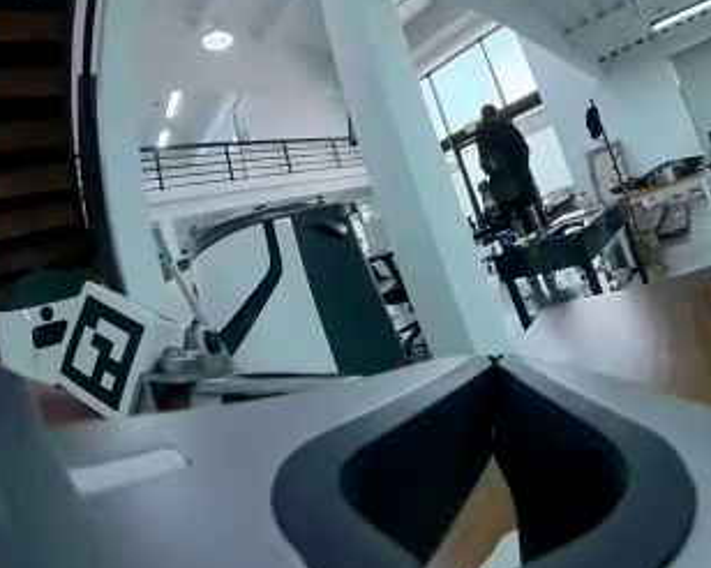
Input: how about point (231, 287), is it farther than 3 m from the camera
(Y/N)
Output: N
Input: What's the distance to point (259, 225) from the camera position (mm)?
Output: 1387 mm
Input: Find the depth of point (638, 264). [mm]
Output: 1799 mm
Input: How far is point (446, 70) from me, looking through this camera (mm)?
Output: 6592 mm
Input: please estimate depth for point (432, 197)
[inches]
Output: 47.4 in
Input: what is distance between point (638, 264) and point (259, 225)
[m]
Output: 2.226 m
